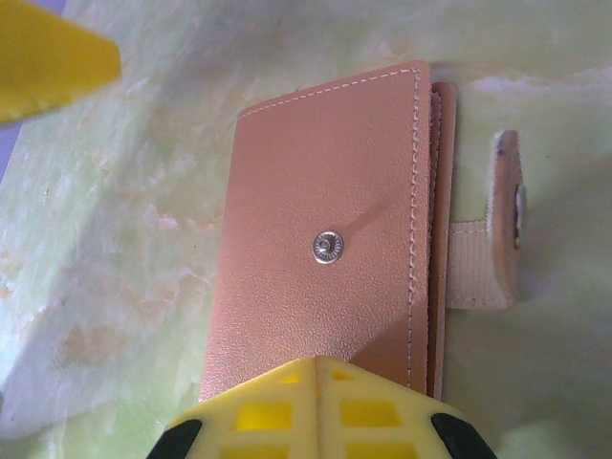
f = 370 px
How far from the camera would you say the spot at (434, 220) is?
Looks like 9.5cm.

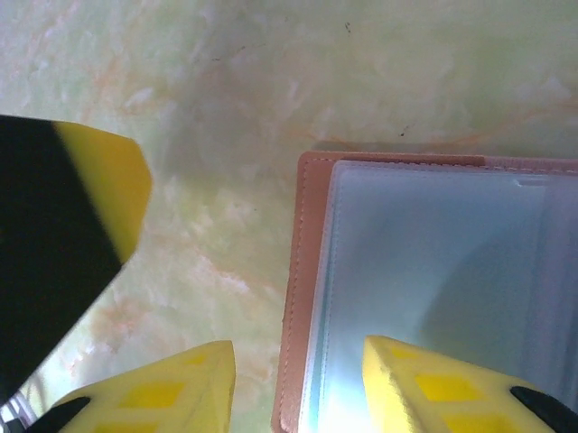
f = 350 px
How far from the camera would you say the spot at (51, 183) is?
Looks like 7.3cm.

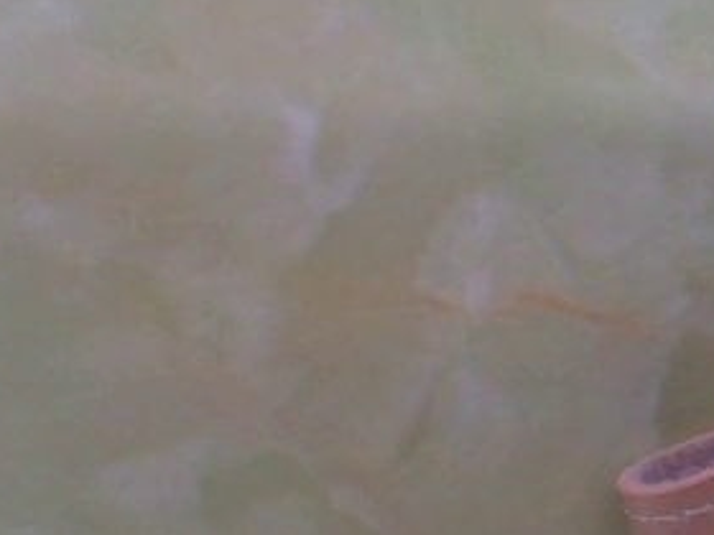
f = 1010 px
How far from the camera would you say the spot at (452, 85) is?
Looks like 9.9cm.

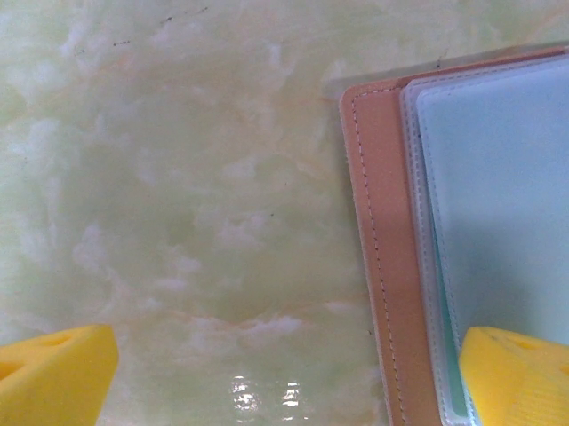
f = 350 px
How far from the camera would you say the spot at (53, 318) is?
Looks like 11.3cm.

